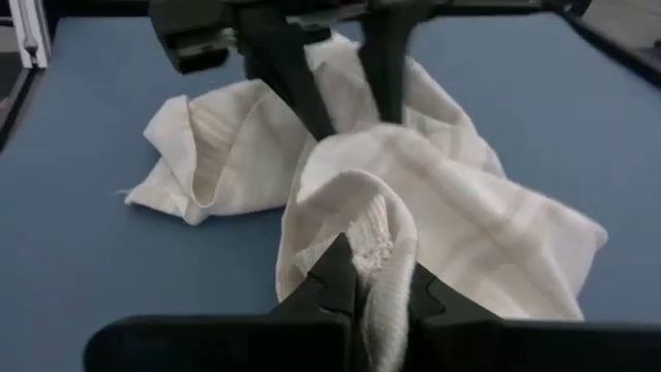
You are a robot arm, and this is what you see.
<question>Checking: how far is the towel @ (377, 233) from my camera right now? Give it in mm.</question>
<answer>The camera is 98 millimetres from the towel @ (377, 233).</answer>
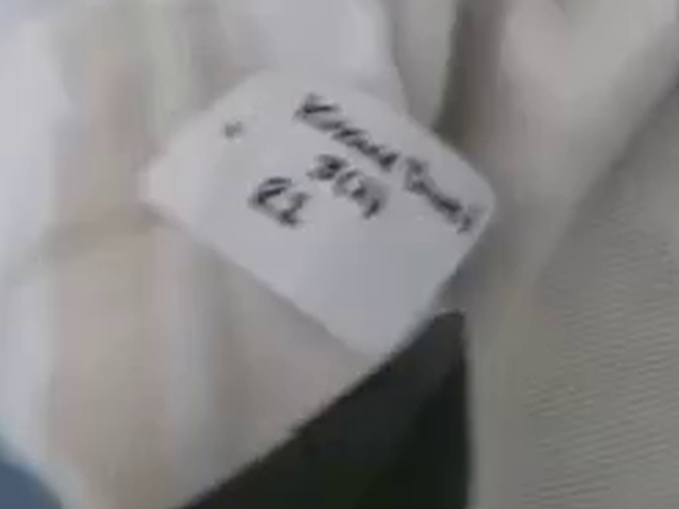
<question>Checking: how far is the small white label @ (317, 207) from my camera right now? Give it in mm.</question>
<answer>The camera is 143 millimetres from the small white label @ (317, 207).</answer>
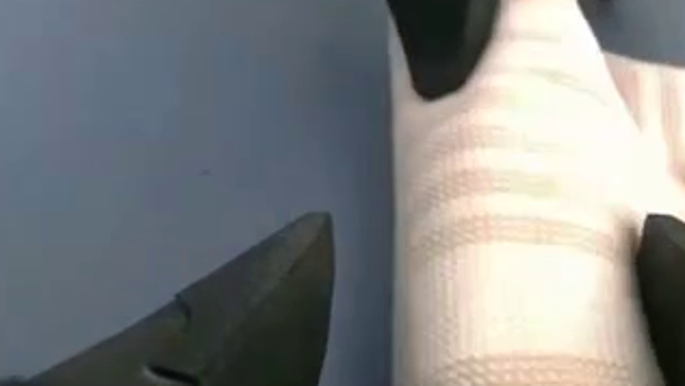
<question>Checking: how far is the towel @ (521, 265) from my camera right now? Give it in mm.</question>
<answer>The camera is 95 millimetres from the towel @ (521, 265).</answer>
